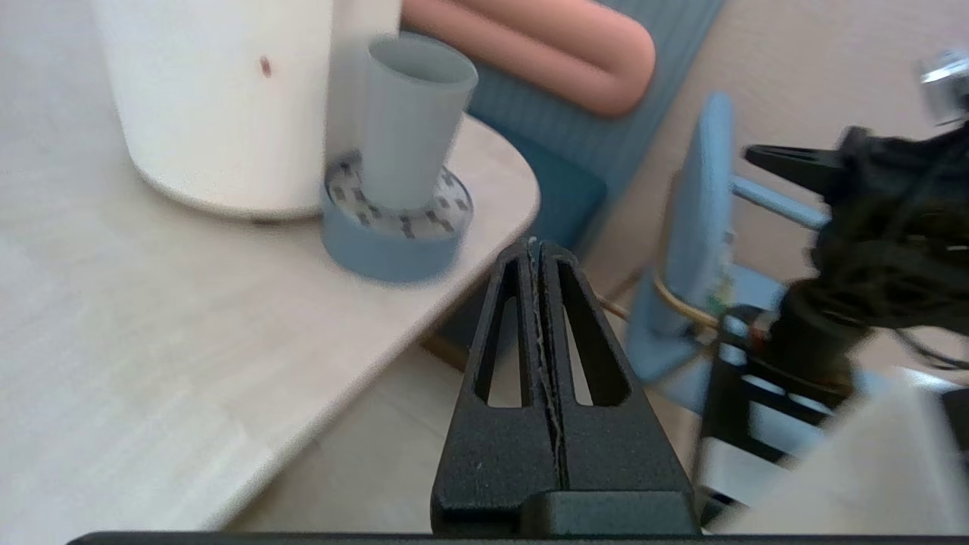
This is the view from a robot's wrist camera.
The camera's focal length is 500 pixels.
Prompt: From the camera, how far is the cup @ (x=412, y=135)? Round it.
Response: 13 inches

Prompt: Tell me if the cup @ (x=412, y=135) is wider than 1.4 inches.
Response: yep

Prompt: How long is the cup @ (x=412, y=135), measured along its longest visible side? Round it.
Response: 5 inches

